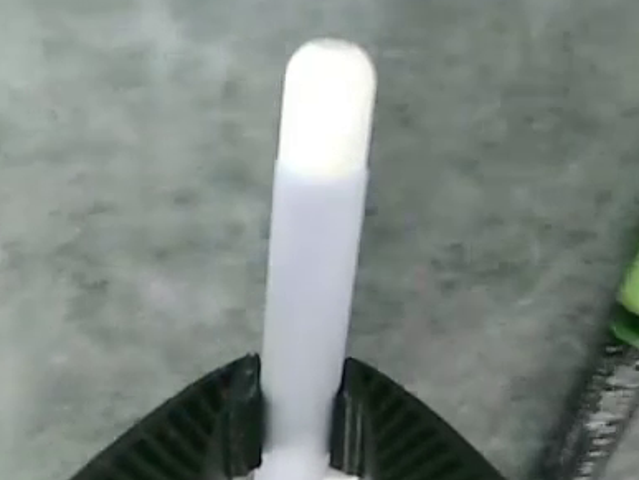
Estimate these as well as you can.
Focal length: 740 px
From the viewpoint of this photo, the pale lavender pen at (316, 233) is 11 cm away.
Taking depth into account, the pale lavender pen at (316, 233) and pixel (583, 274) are 5 cm apart.
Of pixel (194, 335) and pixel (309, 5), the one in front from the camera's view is pixel (309, 5).
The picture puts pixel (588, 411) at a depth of 13 cm.
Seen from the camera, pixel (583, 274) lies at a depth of 13 cm.
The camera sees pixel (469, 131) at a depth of 12 cm.
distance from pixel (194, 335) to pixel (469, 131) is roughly 6 cm
